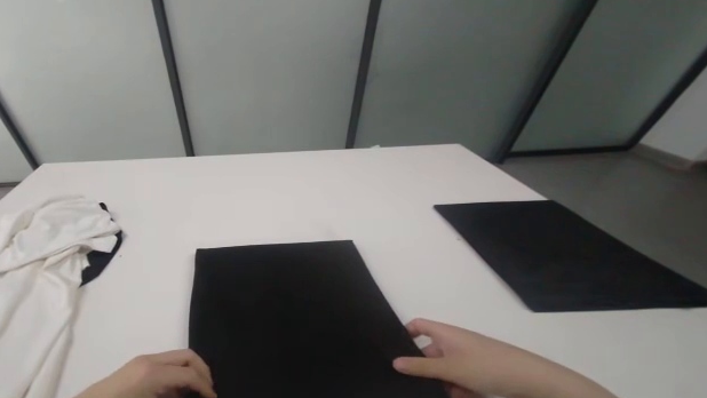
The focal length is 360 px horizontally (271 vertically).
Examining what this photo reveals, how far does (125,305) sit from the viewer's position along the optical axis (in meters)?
0.446

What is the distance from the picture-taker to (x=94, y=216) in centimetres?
59.1

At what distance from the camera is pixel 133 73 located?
1.701 m

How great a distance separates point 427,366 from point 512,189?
0.669 metres

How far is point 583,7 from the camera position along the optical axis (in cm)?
222.4

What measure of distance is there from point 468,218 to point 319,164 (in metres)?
0.387

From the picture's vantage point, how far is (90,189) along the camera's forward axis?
72.2cm

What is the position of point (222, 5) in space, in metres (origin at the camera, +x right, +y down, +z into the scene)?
(-0.587, -1.163, 1.556)

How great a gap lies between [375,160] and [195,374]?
82.9cm

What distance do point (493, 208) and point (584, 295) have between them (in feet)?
0.914

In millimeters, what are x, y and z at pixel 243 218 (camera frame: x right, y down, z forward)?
(-215, 49, 671)

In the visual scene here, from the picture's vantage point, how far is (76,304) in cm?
42.5

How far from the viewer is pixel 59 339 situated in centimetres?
37.0

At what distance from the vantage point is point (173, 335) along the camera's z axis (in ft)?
1.341

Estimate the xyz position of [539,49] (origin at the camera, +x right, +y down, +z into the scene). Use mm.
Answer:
(921, -1057, 2360)

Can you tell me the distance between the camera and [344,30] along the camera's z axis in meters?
1.829
